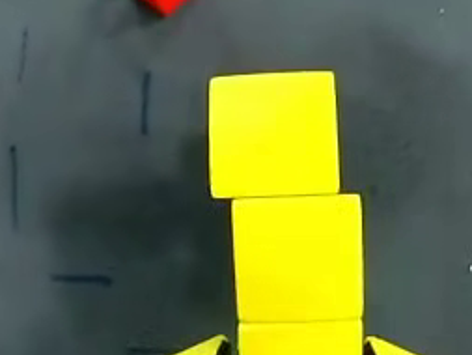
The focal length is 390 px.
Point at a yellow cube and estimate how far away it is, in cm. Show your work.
Position in the image: (273, 120)
Edge pixels: (210, 137), (336, 132)
Size in pixels = √((336 − 210)² + (137 − 132)²) = 126 px
True size ≈ 3.0 cm
Distance from the camera = focal length × true size / size in pixels = 390 × 3.0 / 126 = 9.3 cm
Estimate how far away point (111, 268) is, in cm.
17.8
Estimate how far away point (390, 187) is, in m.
0.18
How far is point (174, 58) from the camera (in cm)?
18.2
